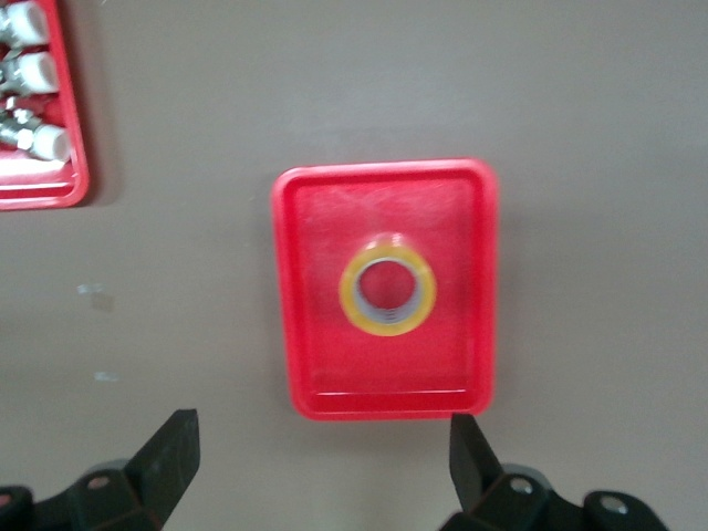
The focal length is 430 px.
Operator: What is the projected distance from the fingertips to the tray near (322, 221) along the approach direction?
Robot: 388 millimeters
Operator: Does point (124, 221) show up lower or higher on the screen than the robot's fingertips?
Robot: higher
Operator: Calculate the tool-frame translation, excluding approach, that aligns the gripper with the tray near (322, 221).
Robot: left by 29 millimeters and up by 73 millimeters
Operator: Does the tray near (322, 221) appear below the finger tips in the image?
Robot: no
